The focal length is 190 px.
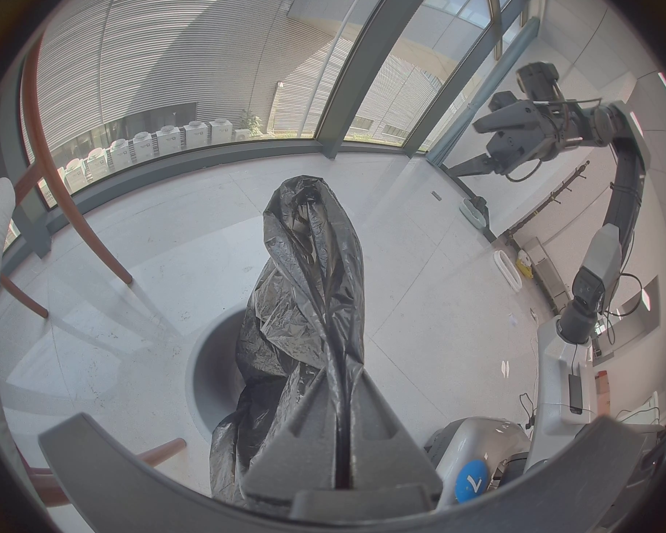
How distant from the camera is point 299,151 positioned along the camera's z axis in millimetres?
973

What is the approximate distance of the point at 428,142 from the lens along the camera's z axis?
210.5 cm

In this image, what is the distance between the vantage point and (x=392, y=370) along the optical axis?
52.3cm

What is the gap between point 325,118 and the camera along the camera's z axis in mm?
951

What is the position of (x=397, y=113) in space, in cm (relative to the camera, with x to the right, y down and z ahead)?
(57.2, -137.5, 135.4)

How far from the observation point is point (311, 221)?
110mm

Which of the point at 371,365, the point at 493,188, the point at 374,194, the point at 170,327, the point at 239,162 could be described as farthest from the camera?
the point at 493,188

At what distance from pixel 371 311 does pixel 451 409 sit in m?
0.47

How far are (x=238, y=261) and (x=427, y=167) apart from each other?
8.215 feet

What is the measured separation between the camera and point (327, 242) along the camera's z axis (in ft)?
0.34

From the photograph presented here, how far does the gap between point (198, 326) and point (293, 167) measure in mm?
826

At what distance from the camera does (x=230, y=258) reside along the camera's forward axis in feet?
1.73

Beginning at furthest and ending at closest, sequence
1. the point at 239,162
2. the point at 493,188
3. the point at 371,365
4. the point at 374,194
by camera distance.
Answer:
1. the point at 493,188
2. the point at 374,194
3. the point at 239,162
4. the point at 371,365

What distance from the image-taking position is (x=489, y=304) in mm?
980

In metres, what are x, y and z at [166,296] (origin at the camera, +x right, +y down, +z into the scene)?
(-0.435, 0.075, 0.393)

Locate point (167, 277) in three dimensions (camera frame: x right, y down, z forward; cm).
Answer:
(-45.1, 2.7, 41.4)

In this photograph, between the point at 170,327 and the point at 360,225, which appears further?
the point at 360,225

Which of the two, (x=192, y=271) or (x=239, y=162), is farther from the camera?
(x=239, y=162)

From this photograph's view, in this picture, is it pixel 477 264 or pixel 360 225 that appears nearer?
pixel 360 225

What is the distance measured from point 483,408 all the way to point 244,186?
1382 millimetres

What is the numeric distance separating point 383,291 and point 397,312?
0.10m

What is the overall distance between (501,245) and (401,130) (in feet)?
6.08

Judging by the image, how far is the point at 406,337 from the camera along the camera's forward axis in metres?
0.61
